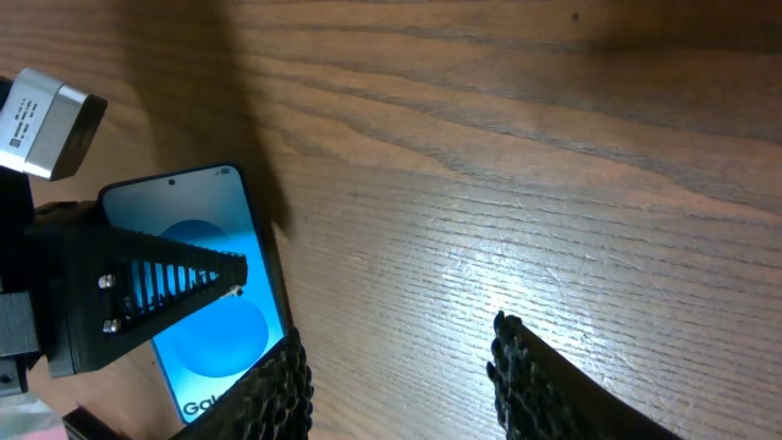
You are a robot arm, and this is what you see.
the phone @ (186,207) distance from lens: 0.215 meters
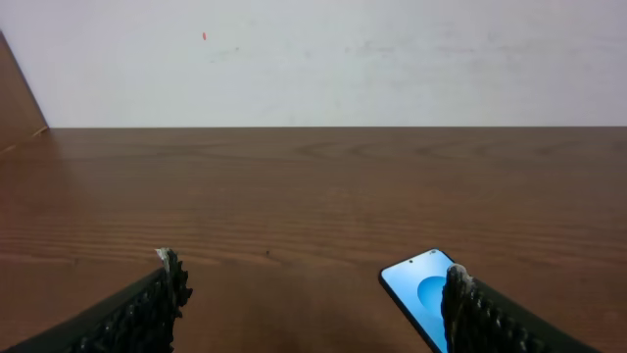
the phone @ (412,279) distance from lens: 0.293 meters
